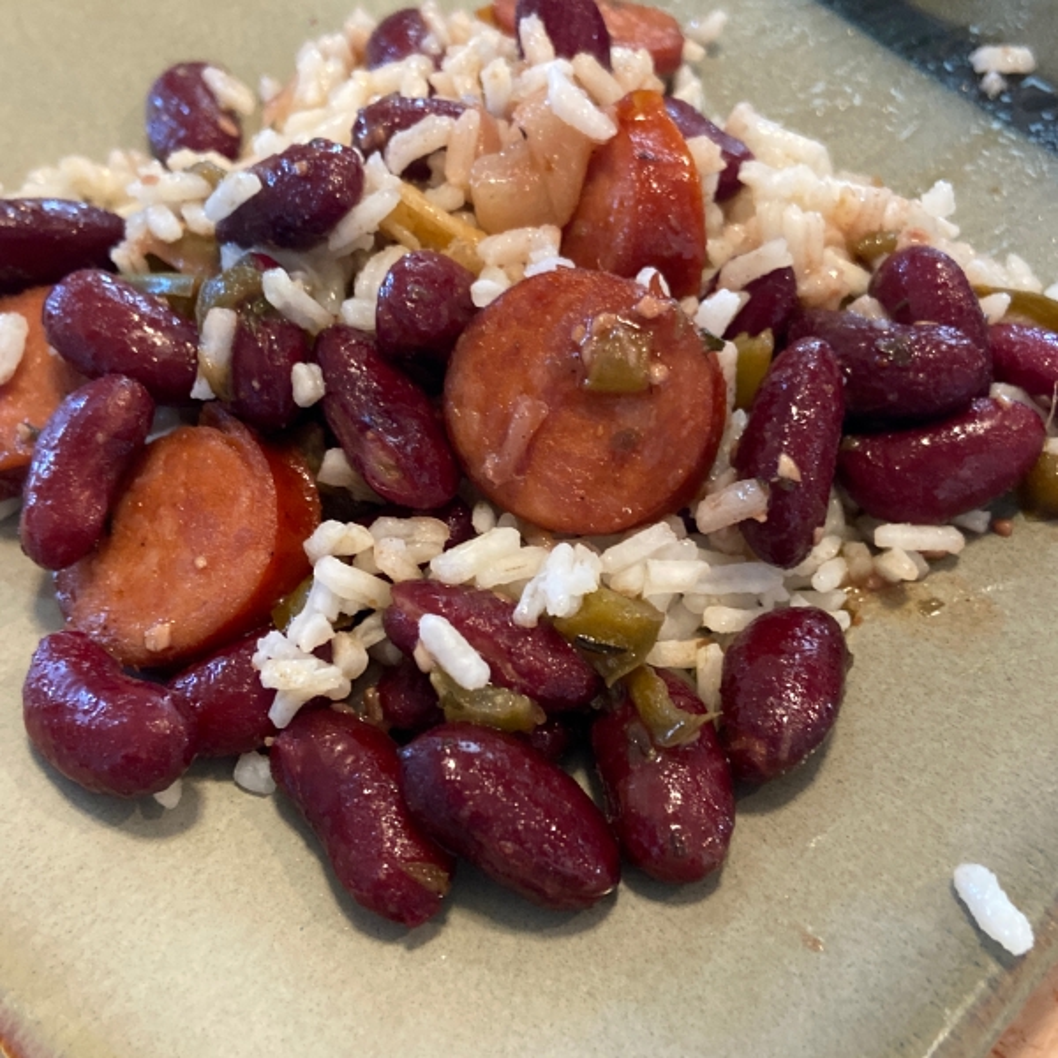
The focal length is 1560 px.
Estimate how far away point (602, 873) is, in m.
0.114
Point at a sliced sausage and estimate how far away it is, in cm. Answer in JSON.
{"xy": [572, 420], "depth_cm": 12.8}
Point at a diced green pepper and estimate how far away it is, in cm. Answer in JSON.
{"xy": [487, 706], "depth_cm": 11.8}
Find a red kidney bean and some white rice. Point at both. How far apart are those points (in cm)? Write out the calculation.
Red kidney bean: pixel (803, 443), depth ≈ 12.3 cm
White rice: pixel (993, 908), depth ≈ 11.3 cm
Offset in the image plane ≈ 3.6 cm
Depth offset = 12.3 − 11.3 = 1.0 cm
Distance = √(offset in the image plane² + depth offset²) = √(3.6² + 1.0²) = 3.7 cm
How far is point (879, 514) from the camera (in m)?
0.135
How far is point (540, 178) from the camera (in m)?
0.140
